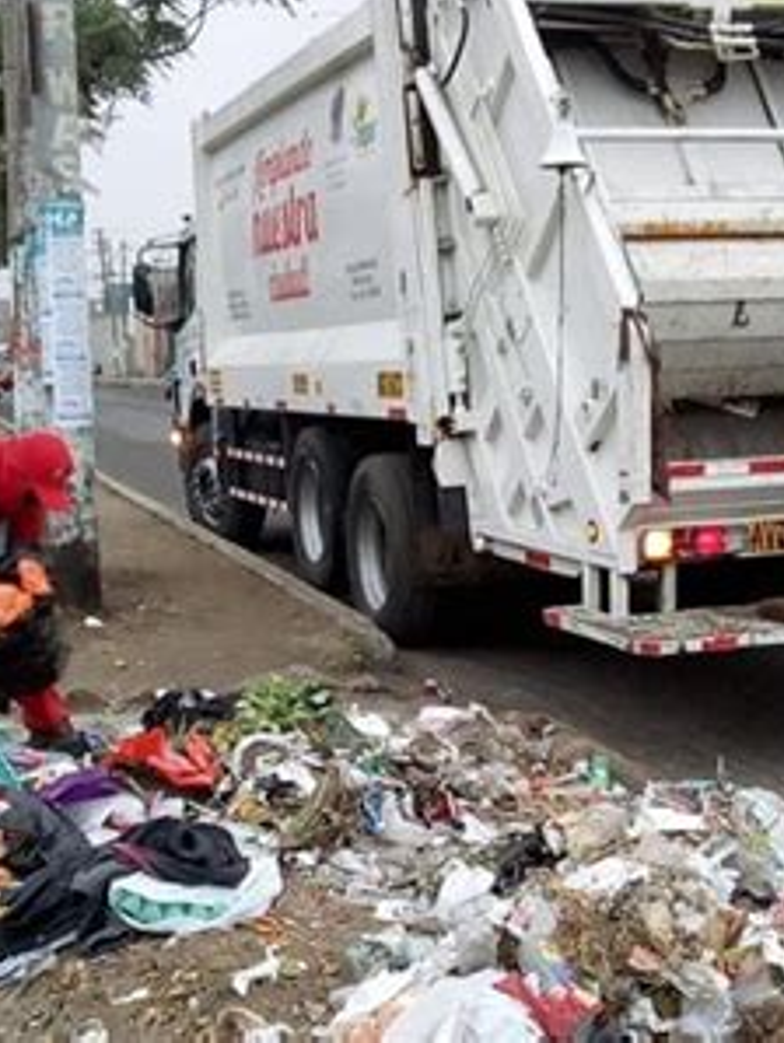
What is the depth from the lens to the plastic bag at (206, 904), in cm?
427.0
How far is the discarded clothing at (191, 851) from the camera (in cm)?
447.3
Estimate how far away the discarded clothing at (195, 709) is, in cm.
604.9
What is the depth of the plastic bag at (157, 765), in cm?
535.5
